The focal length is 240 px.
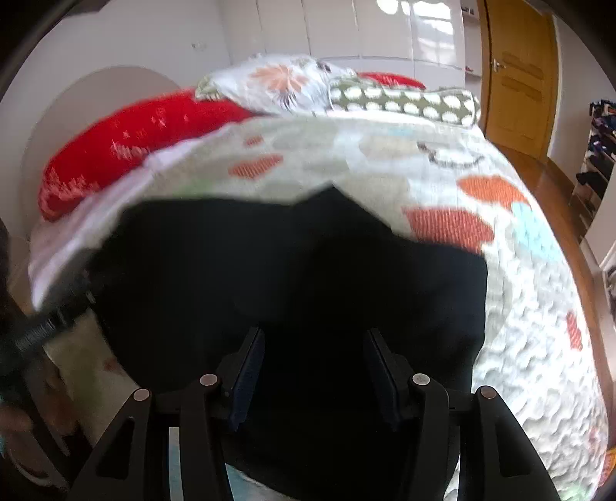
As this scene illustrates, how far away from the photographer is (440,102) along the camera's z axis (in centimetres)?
40.2

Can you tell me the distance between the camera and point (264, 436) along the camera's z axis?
0.323 feet

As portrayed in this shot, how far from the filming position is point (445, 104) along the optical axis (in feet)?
1.31

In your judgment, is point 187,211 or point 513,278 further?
point 187,211

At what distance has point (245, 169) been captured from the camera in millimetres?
349

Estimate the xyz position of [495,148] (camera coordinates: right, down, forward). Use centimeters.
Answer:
(39.6, -26.5, 33.6)

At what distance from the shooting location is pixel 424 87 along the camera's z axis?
32.56 inches

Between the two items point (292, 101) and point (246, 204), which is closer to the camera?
point (246, 204)

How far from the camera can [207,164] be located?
1.316 feet

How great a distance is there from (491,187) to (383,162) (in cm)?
15.4

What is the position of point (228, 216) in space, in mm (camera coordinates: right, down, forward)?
(-74, -51, 202)

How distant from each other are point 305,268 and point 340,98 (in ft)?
1.90

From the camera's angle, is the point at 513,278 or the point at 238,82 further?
the point at 238,82

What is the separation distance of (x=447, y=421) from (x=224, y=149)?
0.54m

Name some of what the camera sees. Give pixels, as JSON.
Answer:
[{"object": "wooden door", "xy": [516, 77]}]

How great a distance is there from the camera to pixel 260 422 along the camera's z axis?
0.10m

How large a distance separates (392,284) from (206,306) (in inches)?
4.80

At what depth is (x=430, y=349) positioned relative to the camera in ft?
0.36
